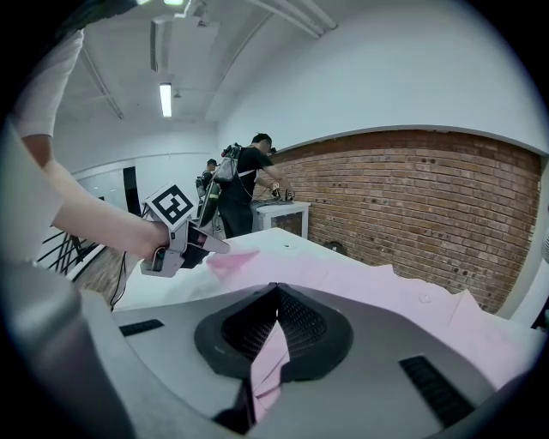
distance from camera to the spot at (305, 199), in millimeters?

About 1567 millimeters.

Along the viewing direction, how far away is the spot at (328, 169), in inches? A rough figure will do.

The spot at (328, 169) sits about 49 inches away.

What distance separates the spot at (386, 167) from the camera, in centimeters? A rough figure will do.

Somewhere near 83 centimeters.

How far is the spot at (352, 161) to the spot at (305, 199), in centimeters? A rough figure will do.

They're about 69 centimeters apart.

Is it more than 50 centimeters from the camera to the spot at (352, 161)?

yep

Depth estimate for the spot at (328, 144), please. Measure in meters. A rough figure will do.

That's 1.18 meters.

